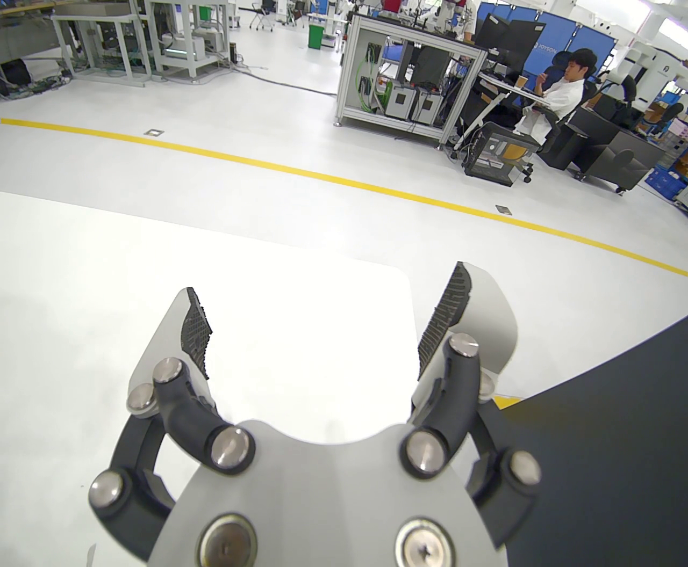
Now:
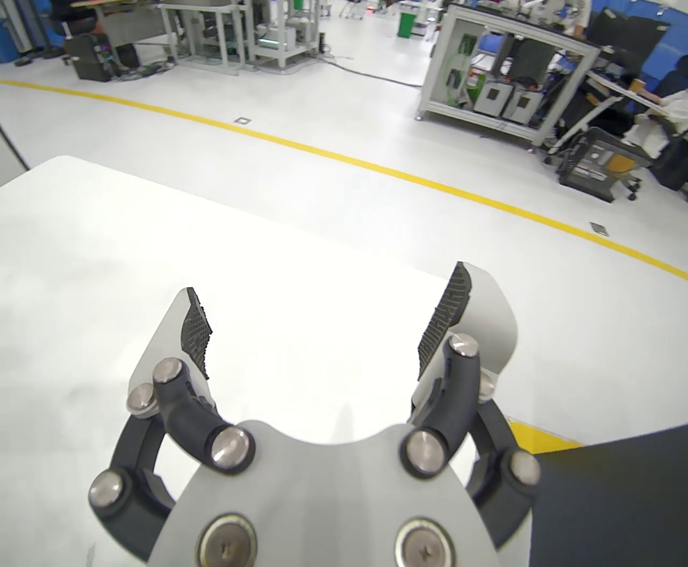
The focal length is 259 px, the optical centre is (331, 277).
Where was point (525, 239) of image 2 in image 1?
[445, 226]
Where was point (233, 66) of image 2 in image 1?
[139, 78]
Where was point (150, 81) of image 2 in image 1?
[44, 97]
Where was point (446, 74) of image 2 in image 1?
[357, 82]
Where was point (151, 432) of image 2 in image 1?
on the gripper
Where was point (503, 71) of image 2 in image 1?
[407, 77]
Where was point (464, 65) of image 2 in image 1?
[372, 73]
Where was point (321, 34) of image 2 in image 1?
[232, 44]
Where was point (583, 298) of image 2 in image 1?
[500, 270]
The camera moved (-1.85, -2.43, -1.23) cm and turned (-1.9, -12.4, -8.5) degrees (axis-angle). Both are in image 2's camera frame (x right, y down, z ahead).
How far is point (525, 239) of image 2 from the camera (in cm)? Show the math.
Same point in image 1: (445, 226)
Lens distortion: too large to triangulate
Estimated depth ≈ 153.4 cm
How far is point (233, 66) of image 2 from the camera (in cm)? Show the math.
Same point in image 1: (139, 78)
Lens distortion: too large to triangulate
Estimated depth ≈ 304.0 cm
